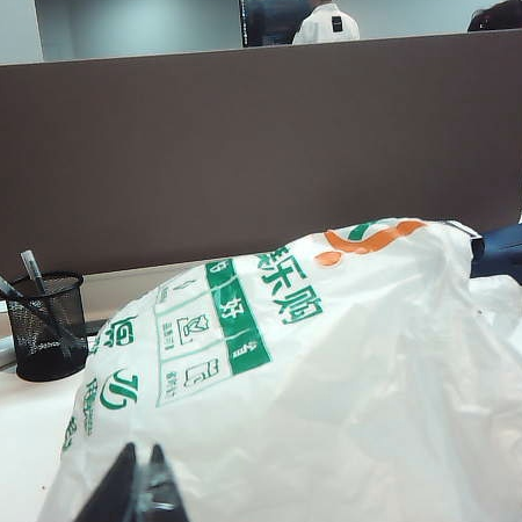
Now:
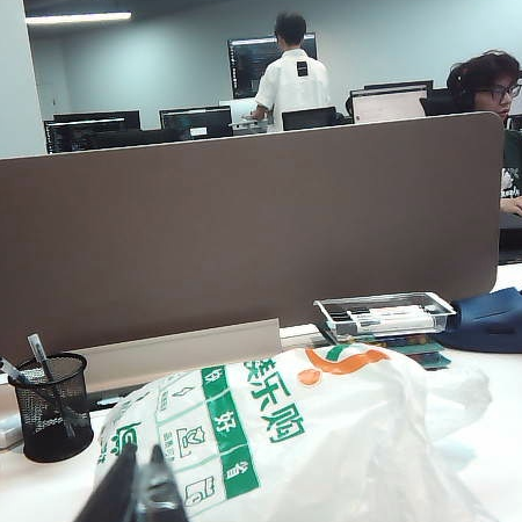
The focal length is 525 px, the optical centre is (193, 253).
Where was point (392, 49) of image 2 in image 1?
[409, 7]
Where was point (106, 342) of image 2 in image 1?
[103, 270]
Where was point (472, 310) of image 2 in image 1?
[497, 241]
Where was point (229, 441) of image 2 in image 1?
[235, 326]
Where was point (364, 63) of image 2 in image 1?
[380, 22]
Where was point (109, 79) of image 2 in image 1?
[116, 38]
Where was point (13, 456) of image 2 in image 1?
[5, 376]
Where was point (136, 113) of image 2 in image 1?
hidden
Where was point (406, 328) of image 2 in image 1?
hidden
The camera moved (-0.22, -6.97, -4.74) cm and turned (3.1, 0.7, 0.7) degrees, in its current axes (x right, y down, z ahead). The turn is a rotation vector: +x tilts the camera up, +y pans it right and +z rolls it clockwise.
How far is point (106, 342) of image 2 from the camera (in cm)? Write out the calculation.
Same point in image 1: (103, 270)
Lens distortion: small
Without the rotation = (103, 270) rotated by (-3.1, -0.7, -0.7) degrees = (96, 300)
Shift in y = 300 - 342 = -42 px
Pixels from centre = 300 - 253 = 47 px
Depth = (focal length · move down - pixels from centre · move ahead) / shift = (525 · (-6.97) - 47 · (-4.74)) / (-42) = (-3659.25 - (-222.78)) / (-42) = -3436.47 / (-42) = 81.8 cm
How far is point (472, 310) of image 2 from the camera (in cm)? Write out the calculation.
Same point in image 1: (497, 241)
Lens distortion: small
Without the rotation = (497, 241) rotated by (-3.1, -0.7, -0.7) degrees = (489, 266)
Shift in y = 266 - 310 = -44 px
Pixels from centre = 266 - 253 = 13 px
Depth = (focal length · move down - pixels from centre · move ahead) / shift = (525 · (-6.97) - 13 · (-4.74)) / (-44) = (-3659.25 - (-61.62)) / (-44) = -3597.63 / (-44) = 81.8 cm
